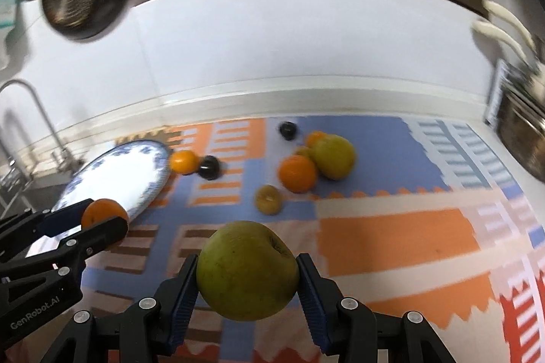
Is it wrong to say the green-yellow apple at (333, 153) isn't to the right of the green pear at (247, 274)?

Yes.

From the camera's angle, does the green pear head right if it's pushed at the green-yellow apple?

Yes.

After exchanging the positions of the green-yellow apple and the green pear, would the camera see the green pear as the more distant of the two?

Yes.

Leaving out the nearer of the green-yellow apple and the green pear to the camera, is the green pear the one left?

No.

